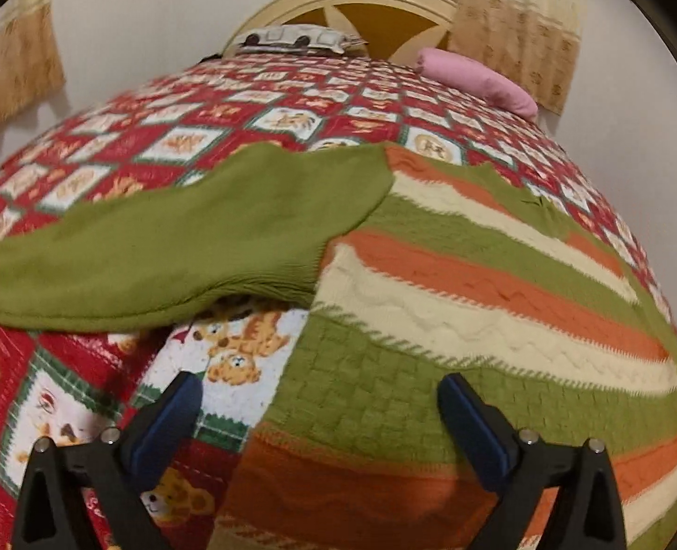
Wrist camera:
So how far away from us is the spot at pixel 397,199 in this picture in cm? 18.5
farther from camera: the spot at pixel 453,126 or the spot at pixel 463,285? spot at pixel 453,126
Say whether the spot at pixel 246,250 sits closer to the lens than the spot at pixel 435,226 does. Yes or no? yes
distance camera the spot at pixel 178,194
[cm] 16.8
